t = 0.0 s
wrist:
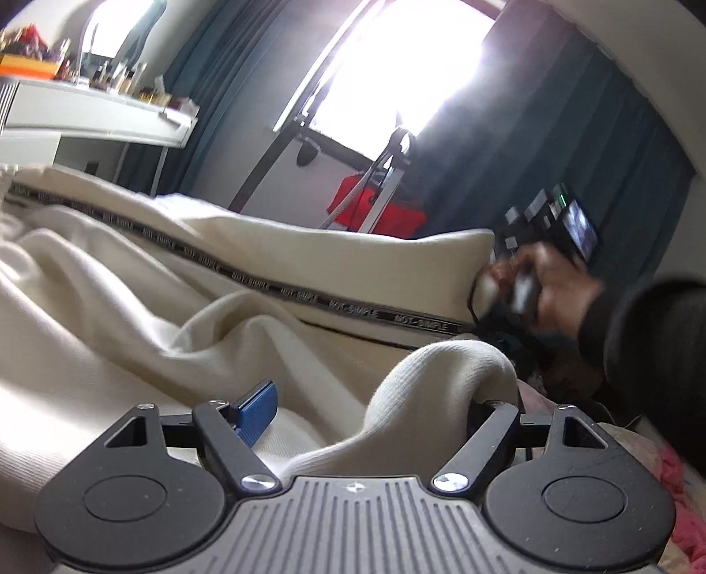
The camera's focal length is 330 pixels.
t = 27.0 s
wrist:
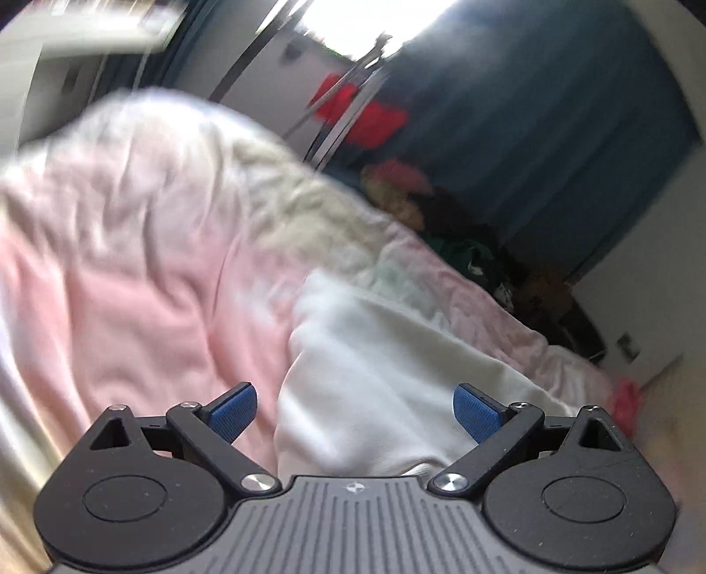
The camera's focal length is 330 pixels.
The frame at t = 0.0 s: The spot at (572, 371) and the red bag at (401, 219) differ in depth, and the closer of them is the red bag at (401, 219).
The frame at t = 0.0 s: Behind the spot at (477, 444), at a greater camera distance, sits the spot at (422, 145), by 4.6 feet.
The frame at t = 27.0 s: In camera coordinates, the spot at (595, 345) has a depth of 4.8 feet.
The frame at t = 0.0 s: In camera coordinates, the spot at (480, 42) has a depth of 4.1 feet.
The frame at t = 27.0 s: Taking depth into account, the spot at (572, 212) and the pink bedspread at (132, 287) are 6.7 feet apart.
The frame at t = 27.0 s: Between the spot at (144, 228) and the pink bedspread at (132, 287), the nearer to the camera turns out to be the pink bedspread at (132, 287).
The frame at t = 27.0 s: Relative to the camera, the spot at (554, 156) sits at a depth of 4.6 feet.
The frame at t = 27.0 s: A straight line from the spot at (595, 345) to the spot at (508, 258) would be 2.4 feet long.
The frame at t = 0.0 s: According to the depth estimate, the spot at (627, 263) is 4.9 feet from the camera.
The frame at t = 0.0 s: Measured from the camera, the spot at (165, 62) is 4.1 feet away.
